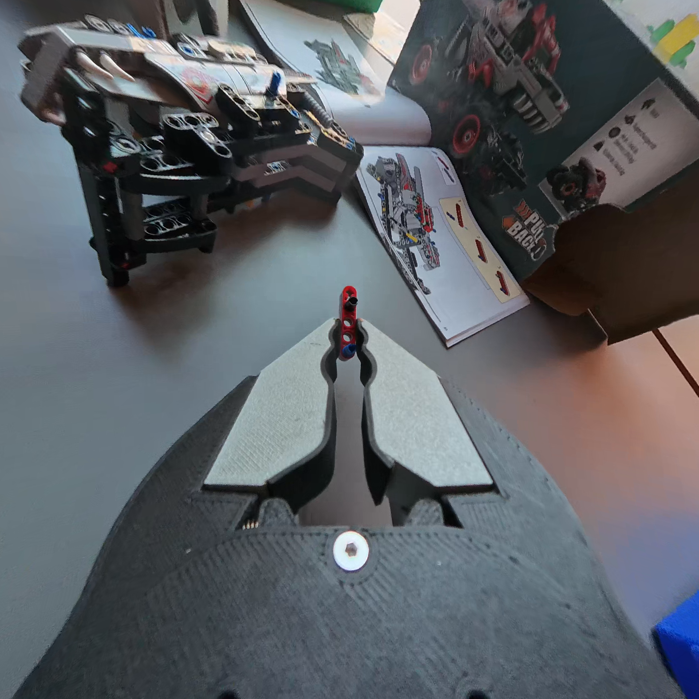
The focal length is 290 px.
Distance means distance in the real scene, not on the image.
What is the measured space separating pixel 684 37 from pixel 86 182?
46.3cm

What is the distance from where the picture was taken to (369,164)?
0.781 ft

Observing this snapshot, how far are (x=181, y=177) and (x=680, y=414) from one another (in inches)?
18.65

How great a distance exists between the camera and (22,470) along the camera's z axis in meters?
0.108

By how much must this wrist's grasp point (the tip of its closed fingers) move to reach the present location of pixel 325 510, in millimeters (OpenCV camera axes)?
(-11, 92, -11)

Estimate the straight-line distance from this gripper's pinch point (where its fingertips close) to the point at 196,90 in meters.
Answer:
0.124

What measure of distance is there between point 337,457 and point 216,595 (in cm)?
11.2

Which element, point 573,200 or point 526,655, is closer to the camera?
point 526,655

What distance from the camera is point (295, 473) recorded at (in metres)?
0.067

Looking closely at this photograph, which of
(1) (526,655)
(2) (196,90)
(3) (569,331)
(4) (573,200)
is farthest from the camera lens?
(3) (569,331)

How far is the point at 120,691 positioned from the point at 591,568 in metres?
0.073

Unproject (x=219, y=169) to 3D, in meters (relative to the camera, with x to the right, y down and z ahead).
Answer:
(-0.054, -0.074, 0.121)

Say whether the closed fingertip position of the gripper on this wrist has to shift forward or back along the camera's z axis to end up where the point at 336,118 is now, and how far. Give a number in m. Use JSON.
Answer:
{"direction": "forward", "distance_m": 0.083}

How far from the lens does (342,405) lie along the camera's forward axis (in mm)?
166

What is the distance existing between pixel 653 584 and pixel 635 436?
0.112 meters

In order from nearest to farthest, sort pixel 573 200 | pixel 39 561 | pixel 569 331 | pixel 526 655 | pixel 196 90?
pixel 526 655 < pixel 39 561 < pixel 196 90 < pixel 573 200 < pixel 569 331

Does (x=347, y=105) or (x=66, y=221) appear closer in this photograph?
(x=66, y=221)

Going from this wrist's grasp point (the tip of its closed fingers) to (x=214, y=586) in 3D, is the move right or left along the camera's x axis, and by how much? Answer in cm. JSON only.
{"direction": "left", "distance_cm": 2.1}

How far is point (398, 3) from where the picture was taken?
0.437m

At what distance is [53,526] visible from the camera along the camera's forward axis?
106 mm

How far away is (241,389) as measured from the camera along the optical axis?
90 mm

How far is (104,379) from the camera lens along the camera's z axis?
0.128m

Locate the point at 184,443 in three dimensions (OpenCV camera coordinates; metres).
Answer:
(-0.041, 0.023, 0.073)

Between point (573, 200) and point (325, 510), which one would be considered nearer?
point (325, 510)

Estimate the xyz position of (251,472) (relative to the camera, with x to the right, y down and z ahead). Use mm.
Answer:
(-22, 28, 66)

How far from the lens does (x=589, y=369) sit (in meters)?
0.274

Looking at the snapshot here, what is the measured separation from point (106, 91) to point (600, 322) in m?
0.415
